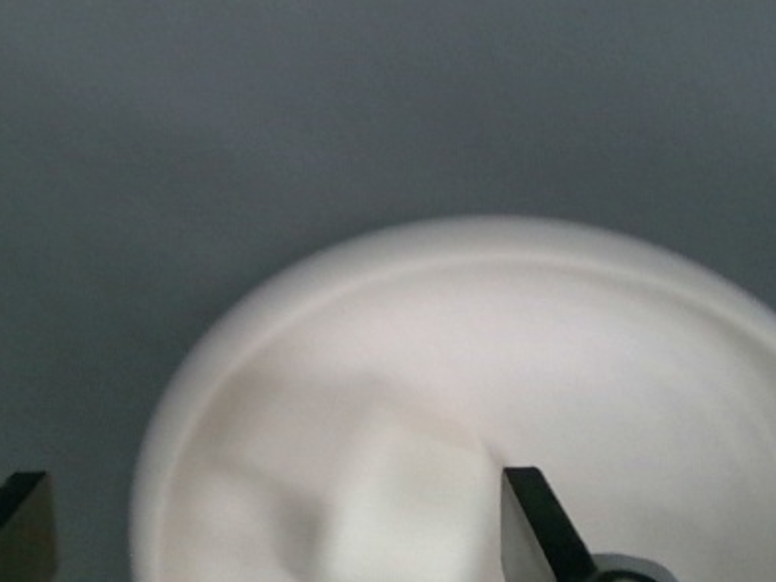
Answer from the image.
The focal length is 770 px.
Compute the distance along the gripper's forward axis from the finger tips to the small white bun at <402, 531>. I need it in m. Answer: Roughly 0.061 metres.
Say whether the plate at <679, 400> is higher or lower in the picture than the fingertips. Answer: The plate at <679, 400> is higher in the picture.
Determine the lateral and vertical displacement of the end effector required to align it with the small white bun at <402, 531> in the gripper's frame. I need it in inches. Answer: It's 1.3 inches to the right and 1.3 inches down in the gripper's frame.
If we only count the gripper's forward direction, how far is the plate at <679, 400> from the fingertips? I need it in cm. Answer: Roughly 4.0 centimetres ahead of the tips.
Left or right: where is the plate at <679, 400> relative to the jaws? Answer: Looks like right.
